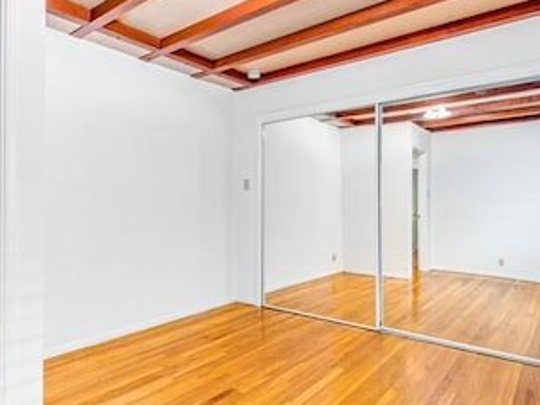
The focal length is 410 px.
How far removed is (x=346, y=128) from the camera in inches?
267

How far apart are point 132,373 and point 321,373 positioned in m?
1.30

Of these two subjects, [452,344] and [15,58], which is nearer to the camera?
[15,58]

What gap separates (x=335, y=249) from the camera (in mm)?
6697

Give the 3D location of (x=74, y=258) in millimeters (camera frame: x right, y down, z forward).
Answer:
(-1618, 459, 3148)

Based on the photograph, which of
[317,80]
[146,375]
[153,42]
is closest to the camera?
[146,375]

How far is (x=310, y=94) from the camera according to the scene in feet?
14.3

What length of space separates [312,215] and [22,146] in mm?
4829

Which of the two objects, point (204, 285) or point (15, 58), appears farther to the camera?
point (204, 285)

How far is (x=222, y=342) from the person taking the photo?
134 inches

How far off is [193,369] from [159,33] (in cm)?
272

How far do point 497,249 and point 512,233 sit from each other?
29cm

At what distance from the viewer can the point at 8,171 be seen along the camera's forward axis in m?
1.66

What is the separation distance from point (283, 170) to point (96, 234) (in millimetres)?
2862

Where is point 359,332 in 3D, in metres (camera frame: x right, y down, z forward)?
(0.76, 1.18, 3.86)

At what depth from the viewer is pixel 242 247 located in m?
4.81

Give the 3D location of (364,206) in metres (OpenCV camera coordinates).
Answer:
(1.37, 0.07, 6.63)

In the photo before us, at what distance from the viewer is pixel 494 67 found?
134 inches

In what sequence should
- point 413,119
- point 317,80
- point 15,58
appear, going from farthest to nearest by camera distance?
point 413,119 > point 317,80 > point 15,58

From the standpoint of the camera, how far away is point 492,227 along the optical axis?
21.2 feet

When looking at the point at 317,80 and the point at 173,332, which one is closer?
the point at 173,332

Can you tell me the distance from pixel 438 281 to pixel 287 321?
2879mm

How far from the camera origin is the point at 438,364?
10.3 feet
